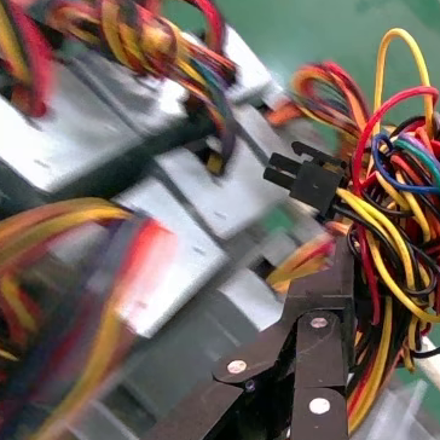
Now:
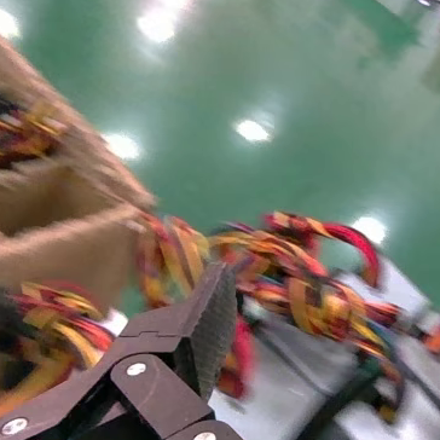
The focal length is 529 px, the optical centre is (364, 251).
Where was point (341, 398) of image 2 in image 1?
[163, 141]
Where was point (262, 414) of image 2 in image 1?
[67, 137]
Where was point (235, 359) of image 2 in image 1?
[30, 74]
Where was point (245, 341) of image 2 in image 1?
[42, 59]
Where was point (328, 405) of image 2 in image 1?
[146, 145]
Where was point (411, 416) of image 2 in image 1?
[240, 174]
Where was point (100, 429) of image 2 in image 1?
on the gripper
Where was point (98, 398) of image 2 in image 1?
on the gripper
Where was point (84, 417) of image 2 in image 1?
on the gripper
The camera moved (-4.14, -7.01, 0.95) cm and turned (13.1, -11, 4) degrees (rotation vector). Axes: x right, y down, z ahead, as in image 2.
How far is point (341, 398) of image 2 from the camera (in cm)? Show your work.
In image 1: (163, 141)
Lens distortion: small
With the camera's turn undone = (163, 141) rotated by (-13.1, 11, -4) degrees = (273, 276)
Disparity in y = 276 - 398 = -122 px
Pixels from centre = 276 - 251 = 25 px
Depth = (focal length · move down - pixels from centre · move ahead) / disparity = (529 · (-7.01) - 25 · 0.95) / (-122) = (-3708.29 - 23.75) / (-122) = -3732.04 / (-122) = 30.6 cm
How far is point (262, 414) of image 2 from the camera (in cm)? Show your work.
In image 1: (67, 137)
Lens distortion: small
With the camera's turn undone = (67, 137) rotated by (-13.1, 11, -4) degrees = (191, 280)
Disparity in y = 280 - 414 = -134 px
Pixels from centre = 280 - 251 = 29 px
Depth = (focal length · move down - pixels from centre · move ahead) / disparity = (529 · (-7.01) - 29 · 0.95) / (-134) = (-3708.29 - 27.55) / (-134) = -3735.84 / (-134) = 27.9 cm
